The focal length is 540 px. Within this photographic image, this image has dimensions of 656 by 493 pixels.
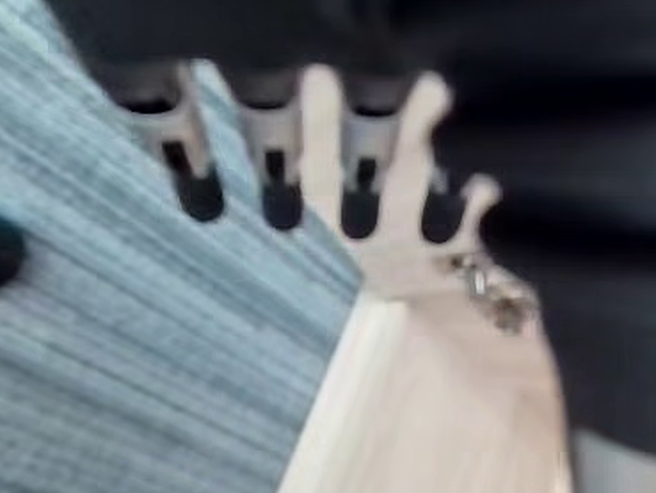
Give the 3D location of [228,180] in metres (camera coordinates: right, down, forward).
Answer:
(-0.089, -0.057, 0.499)

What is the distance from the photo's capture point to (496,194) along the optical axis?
0.195 feet

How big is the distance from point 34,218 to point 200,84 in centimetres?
17.8

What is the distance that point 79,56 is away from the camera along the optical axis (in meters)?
0.095

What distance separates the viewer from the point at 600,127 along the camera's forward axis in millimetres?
45

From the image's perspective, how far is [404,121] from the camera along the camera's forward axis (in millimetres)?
355

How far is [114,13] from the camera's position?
0.245 feet

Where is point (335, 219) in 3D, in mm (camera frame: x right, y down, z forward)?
(6, -23, 477)

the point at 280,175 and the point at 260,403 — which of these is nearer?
the point at 280,175

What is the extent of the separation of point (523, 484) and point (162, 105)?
2.021 feet

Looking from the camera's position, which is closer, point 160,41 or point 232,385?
point 160,41

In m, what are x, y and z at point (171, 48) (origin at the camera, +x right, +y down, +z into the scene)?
(-0.022, -0.027, 0.081)

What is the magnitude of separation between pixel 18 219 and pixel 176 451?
0.689ft

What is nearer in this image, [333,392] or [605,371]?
[605,371]

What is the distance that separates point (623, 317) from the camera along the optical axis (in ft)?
0.167

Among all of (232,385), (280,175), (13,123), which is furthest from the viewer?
(232,385)

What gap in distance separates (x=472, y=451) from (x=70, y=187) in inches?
17.67

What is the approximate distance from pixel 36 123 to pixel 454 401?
0.438 meters

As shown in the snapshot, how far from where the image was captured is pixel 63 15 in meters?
0.080

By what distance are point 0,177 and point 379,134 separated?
0.356 m

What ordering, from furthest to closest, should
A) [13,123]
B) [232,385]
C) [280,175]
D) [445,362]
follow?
[445,362]
[232,385]
[13,123]
[280,175]

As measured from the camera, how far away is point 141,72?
11.2cm

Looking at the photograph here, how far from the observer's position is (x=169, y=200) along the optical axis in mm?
463
